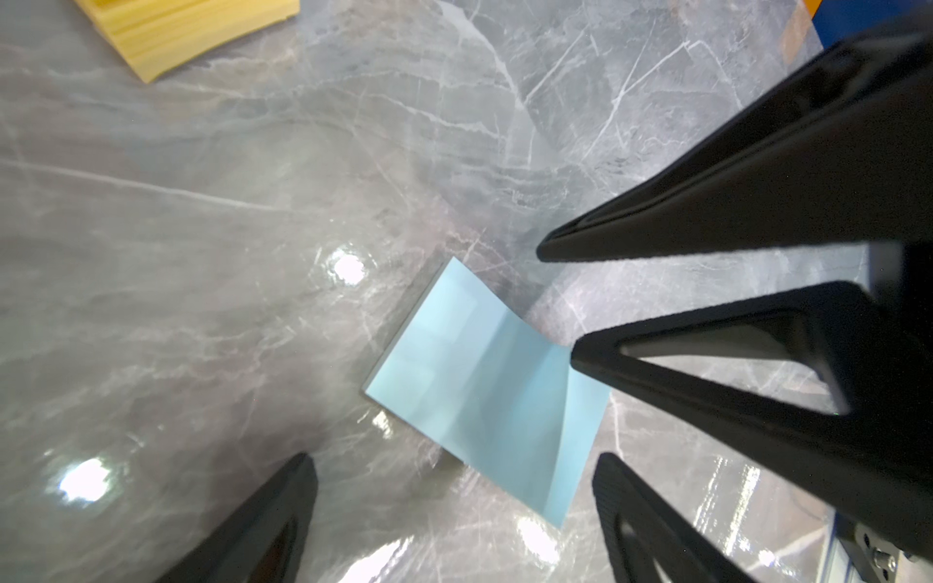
how much to nudge the hand left or right for the blue page
0.6 cm to the right.

Tell me how much farther the gripper must advance to line up with the blue page.
2.7 cm.

wrist camera vertical offset from the tool axis to the blue page
0.8 cm up.

